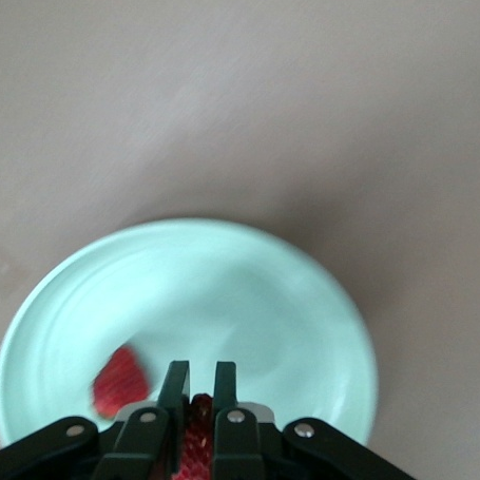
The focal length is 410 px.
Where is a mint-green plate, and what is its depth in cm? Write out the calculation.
Location: (204, 292)
Edges: (7, 333), (365, 330)
Apparent size = √((365 − 7)² + (333 − 330)²) = 358 px
True size ≈ 17.9 cm
Depth = focal length × true size ÷ apparent size = 410 × 17.9 ÷ 358 = 20.5 cm
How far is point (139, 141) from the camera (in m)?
0.211
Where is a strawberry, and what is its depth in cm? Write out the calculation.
Location: (119, 385)
Edges: (93, 394), (141, 368)
Apparent size = √((141 − 93)² + (394 − 368)²) = 55 px
True size ≈ 2.7 cm
Depth = focal length × true size ÷ apparent size = 410 × 2.7 ÷ 55 = 20.1 cm
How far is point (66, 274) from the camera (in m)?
0.204
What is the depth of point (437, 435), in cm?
25.0
